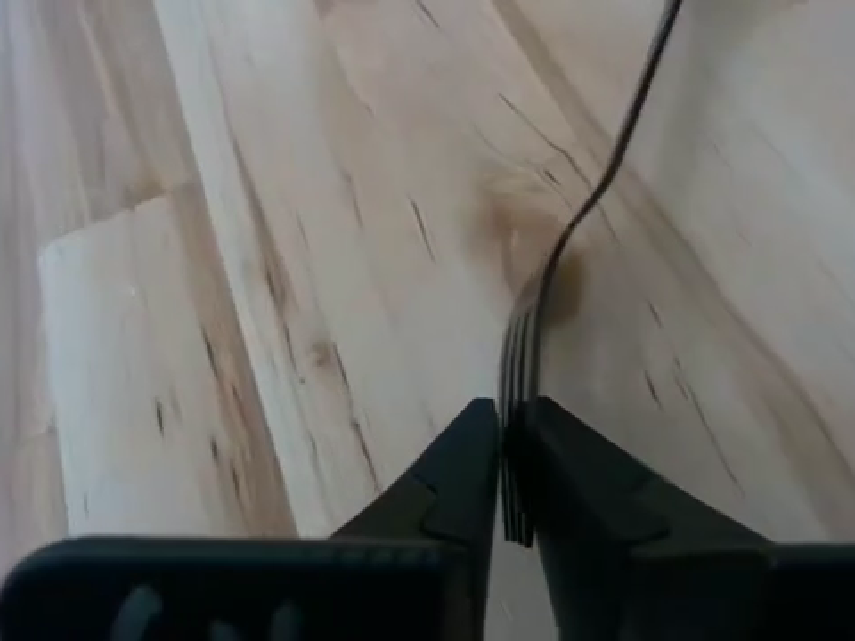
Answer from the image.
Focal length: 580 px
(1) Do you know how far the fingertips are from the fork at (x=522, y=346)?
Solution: 16 millimeters.
